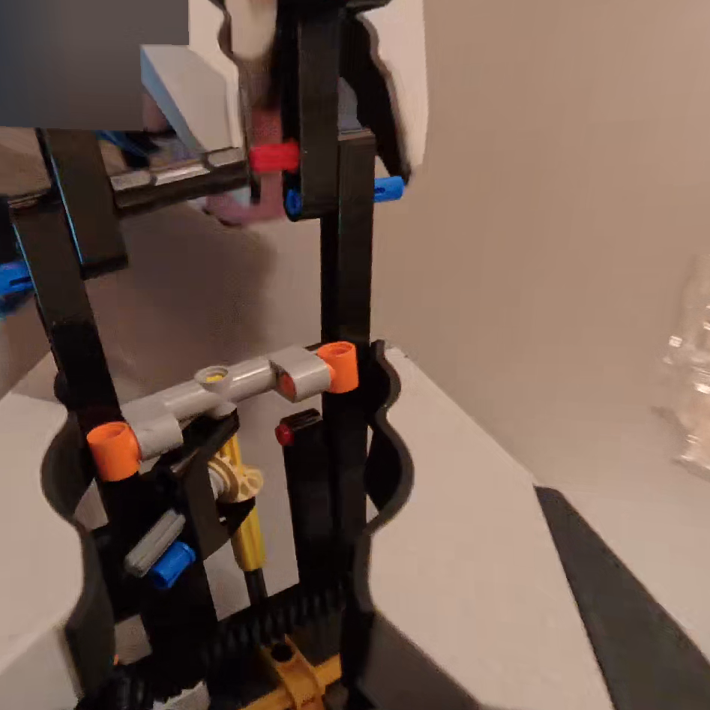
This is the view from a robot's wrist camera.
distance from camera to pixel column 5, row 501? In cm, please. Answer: Maybe 7.6cm.
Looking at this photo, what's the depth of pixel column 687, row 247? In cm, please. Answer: Roughly 32.3cm from the viewpoint.
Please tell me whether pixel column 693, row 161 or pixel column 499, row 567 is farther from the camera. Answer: Pixel column 693, row 161, I'd say.
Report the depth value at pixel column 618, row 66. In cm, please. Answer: I'd estimate 41.4cm.
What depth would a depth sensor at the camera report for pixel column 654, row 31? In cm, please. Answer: 43.5cm.
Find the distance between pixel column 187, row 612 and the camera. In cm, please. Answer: Depth: 11.9cm.
